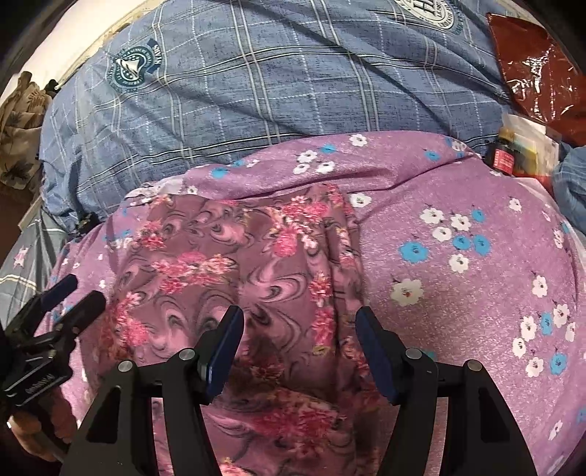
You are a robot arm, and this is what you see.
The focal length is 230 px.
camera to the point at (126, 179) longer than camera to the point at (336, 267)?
yes

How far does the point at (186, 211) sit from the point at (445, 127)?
39 cm

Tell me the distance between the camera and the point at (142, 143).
30 cm

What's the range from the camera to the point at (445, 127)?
26 cm

